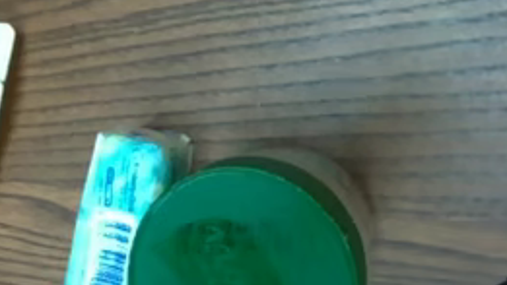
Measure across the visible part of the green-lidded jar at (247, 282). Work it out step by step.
True size ~ 6.5 cm
Edge pixels: (129, 282), (362, 282)
Size in pixels = 362 - 129 = 233 px
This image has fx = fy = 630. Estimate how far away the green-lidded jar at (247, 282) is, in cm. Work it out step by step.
Depth = focal length * true size / size in pixels = 630 * 6.5 / 233 = 17.6 cm
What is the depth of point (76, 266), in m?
0.224
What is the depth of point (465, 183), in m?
0.231
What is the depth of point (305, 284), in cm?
16.6
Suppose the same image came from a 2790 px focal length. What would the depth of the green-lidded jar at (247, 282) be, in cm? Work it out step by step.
Depth = focal length * true size / size in pixels = 2790 * 6.5 / 233 = 77.8 cm
